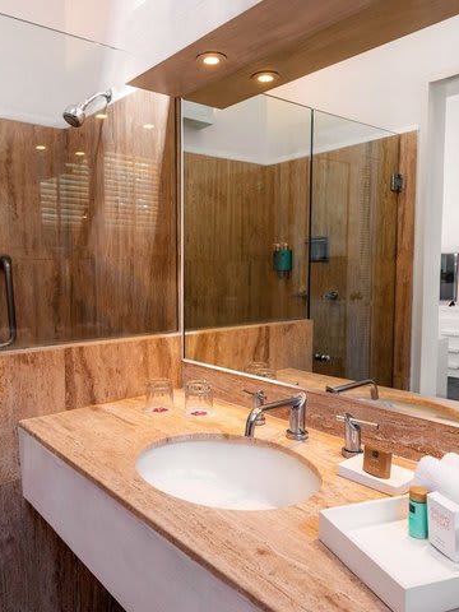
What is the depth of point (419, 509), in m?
0.758
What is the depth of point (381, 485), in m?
0.989
